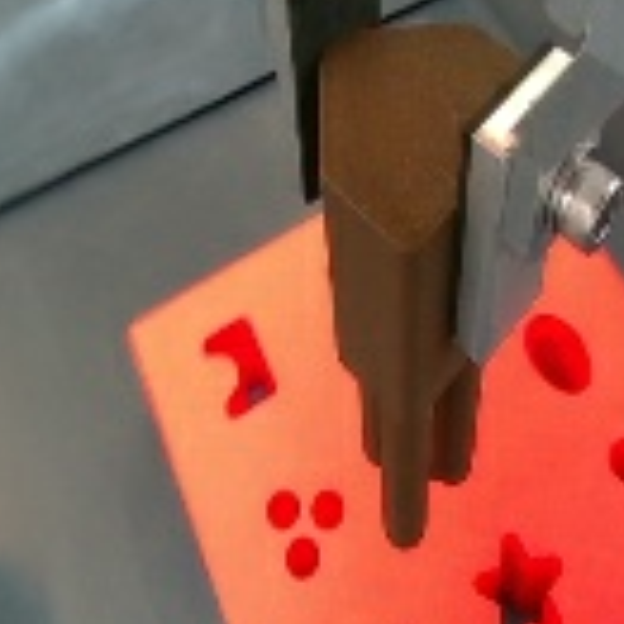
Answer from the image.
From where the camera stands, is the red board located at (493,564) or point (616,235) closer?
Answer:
the red board located at (493,564)
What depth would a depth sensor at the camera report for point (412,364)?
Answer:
14.0 cm
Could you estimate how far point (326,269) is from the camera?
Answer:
39.2 cm
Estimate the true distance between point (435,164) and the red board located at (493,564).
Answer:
21.3 cm
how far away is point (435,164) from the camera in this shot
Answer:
12.8 cm
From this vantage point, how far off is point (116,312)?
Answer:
46.2 cm
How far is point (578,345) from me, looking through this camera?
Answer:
35.7 cm
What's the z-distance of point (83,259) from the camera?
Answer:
48.5 cm
